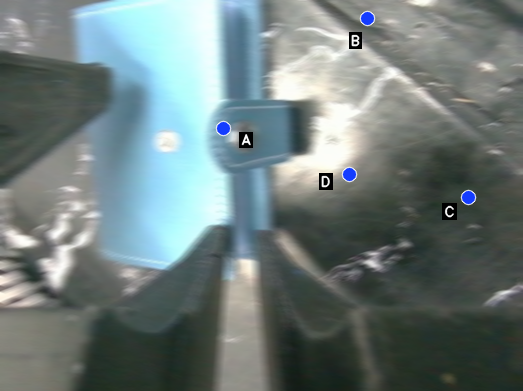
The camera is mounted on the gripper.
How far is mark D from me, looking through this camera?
about 5.9 in
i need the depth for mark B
about 5.8 in
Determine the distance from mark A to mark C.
about 3.3 in
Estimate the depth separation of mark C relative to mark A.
about 0.8 in
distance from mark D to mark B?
about 2.2 in
